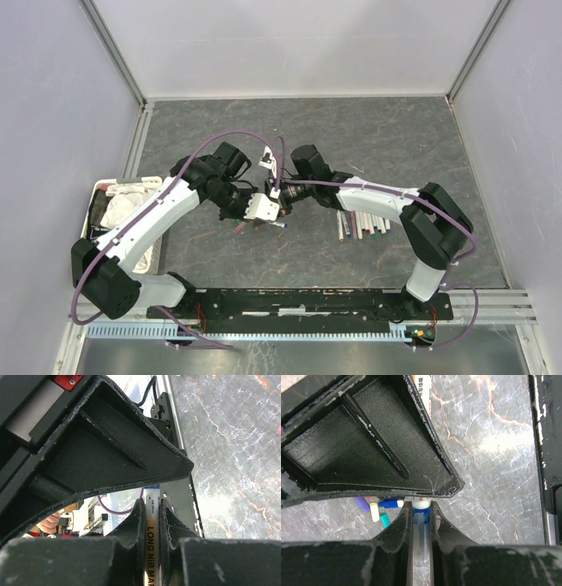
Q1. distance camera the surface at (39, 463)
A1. 0.084m

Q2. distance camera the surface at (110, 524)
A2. 0.738m

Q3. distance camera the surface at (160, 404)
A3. 0.440m

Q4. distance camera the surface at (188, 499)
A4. 0.348m

